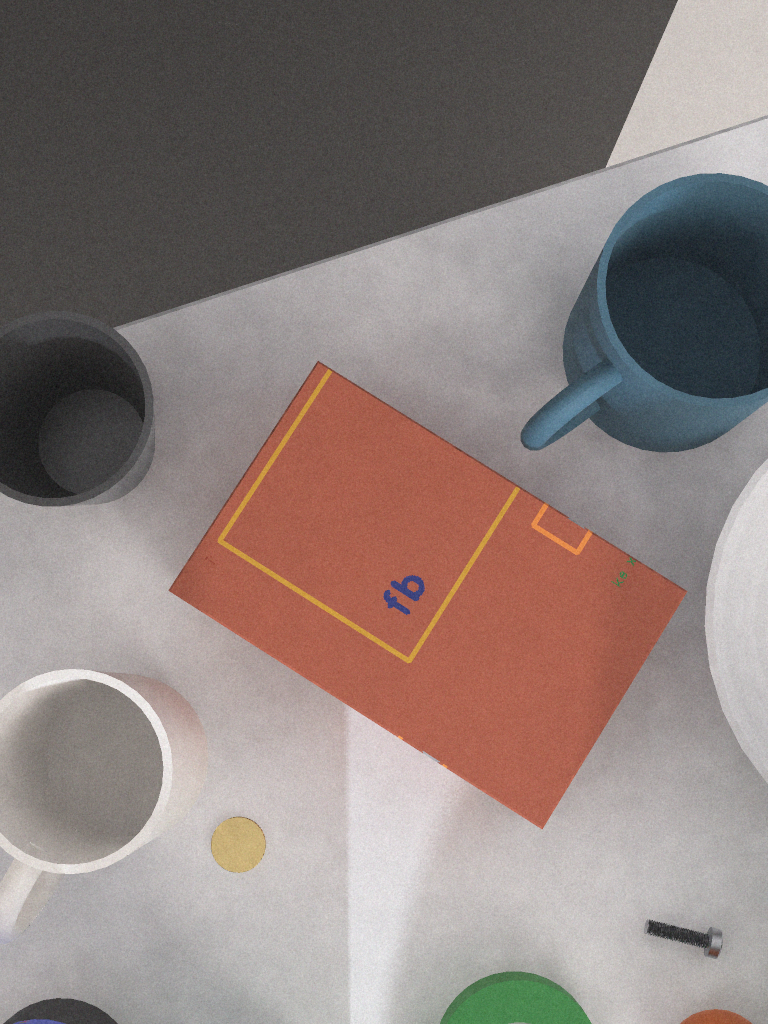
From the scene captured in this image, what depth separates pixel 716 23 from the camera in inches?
63.18

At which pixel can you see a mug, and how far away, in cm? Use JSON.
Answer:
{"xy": [88, 778], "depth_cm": 60.4}

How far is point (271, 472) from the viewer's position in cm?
55.9

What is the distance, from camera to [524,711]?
0.55m

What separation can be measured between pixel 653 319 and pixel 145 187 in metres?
0.52

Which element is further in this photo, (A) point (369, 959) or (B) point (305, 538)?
(A) point (369, 959)

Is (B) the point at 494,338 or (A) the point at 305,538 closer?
(A) the point at 305,538

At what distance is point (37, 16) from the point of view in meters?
0.78

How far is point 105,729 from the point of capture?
607 millimetres

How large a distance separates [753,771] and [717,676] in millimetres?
64

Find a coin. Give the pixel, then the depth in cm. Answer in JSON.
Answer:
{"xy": [238, 844], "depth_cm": 60.4}

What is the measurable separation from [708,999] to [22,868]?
270 mm

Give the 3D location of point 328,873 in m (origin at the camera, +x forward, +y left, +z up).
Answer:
(0.605, 0.022, -0.141)

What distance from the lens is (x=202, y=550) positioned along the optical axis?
55.6 cm

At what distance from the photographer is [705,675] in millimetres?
615

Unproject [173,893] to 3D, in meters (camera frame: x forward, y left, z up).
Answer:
(0.603, 0.082, -0.149)

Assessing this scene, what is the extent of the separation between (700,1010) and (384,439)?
25.4cm

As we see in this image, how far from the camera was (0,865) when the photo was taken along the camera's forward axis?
60.4cm
